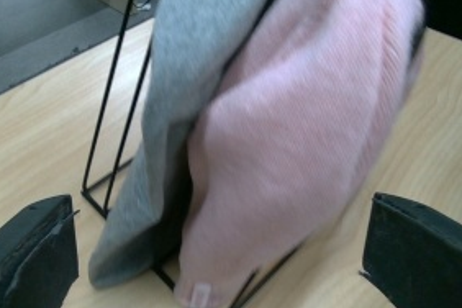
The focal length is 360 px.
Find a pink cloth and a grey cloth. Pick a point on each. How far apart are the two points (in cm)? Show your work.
Pink cloth: at (289, 136), depth ~ 13.3 cm
Grey cloth: at (203, 23), depth ~ 13.5 cm
Difference across the image ~ 5.4 cm
Depth difference = 13.5 - 13.3 = 0.2 cm
Distance = sqrt(difference across the image**2 + depth difference**2) = sqrt(5.4**2 + 0.2**2) = 5.4 cm
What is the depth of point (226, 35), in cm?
14.2
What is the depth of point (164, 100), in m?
0.134
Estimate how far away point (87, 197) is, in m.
0.300
